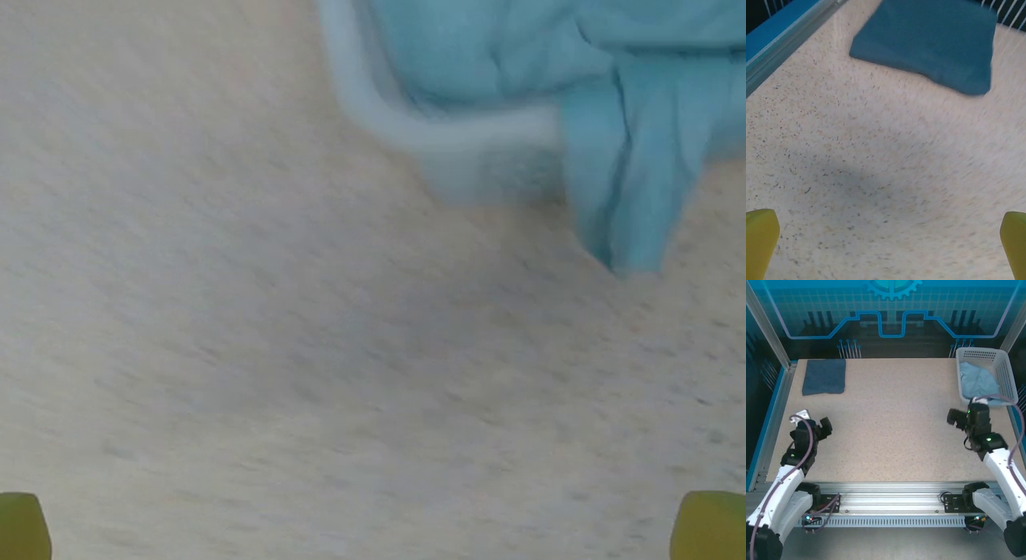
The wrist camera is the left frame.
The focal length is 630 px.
What distance along the pointing axis separates the jaws from the pale blue cloth at <636, 179>?
around 4.8 in
Should the hand be moved left or right to match up with the pale blue cloth at <636, 179>?
right
up or down in the cam view to aim at the pale blue cloth at <636, 179>
up
